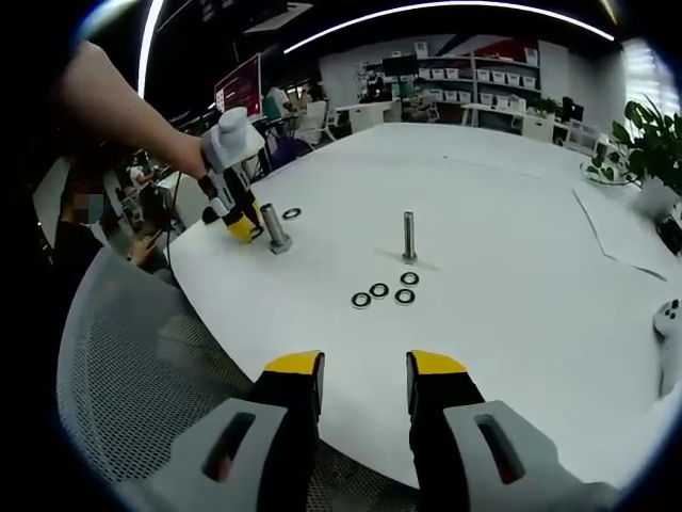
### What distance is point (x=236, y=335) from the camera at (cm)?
about 20.7 cm

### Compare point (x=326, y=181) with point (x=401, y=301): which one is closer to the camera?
point (x=401, y=301)

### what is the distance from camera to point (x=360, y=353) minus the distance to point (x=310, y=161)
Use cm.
about -47.9 cm

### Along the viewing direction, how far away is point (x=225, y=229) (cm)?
about 40.8 cm

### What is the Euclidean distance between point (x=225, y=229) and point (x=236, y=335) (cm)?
about 28.1 cm

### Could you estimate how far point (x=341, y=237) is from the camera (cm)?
about 30.9 cm

